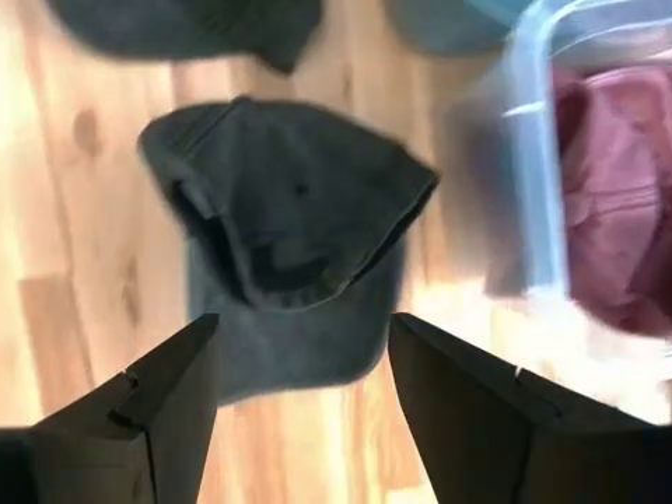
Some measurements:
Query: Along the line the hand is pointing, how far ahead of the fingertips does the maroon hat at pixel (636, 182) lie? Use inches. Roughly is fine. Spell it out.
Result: Six inches.
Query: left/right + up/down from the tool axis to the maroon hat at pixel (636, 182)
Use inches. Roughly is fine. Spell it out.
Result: Right by seven inches, then up by zero inches.
